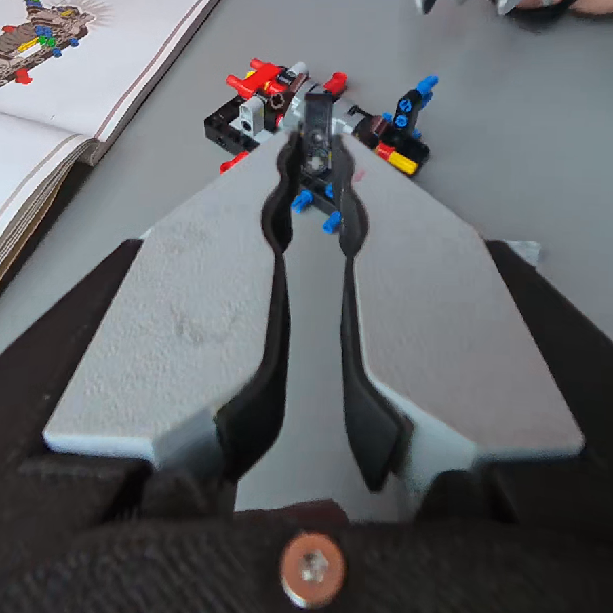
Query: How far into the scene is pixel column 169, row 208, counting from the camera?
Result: Approximately 8.7 in.
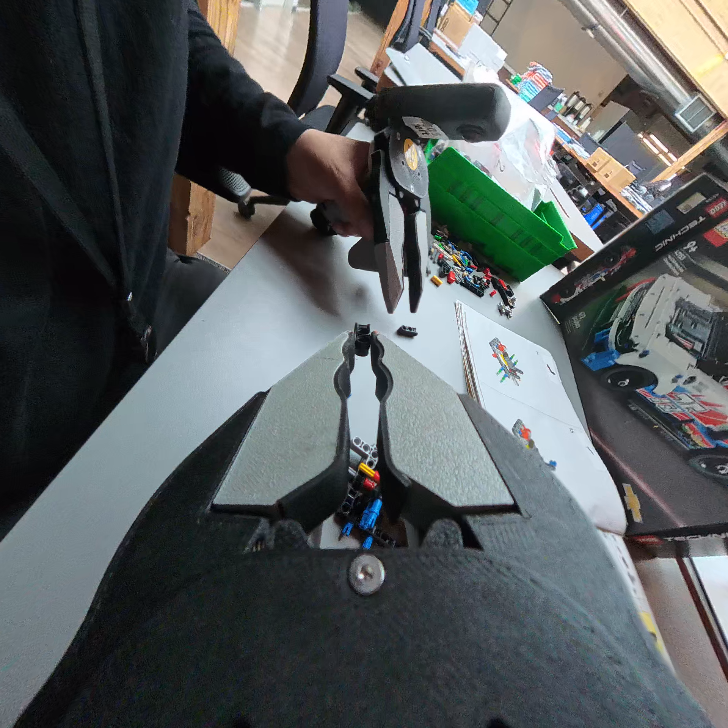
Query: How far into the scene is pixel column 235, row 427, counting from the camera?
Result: Approximately 3.3 in.
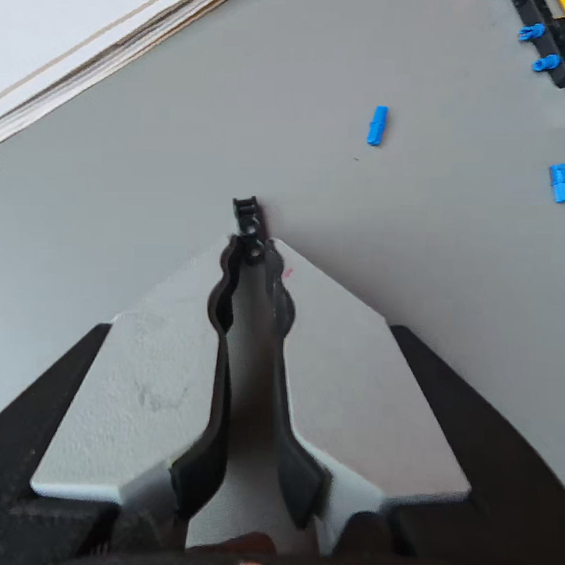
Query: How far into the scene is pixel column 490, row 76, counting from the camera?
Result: Approximately 8.0 in.
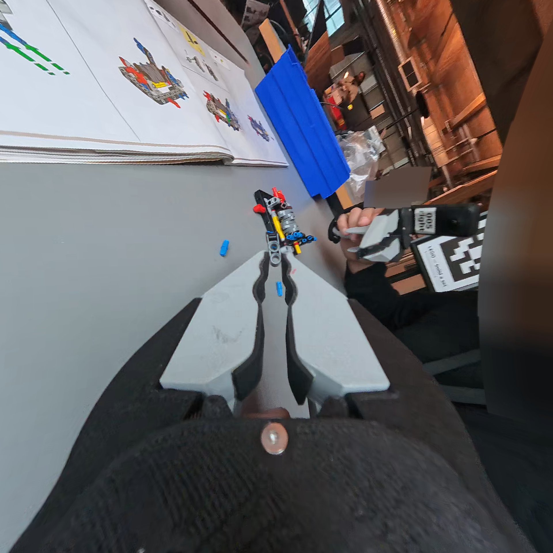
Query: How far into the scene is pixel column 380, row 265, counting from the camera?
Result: Approximately 18.5 in.
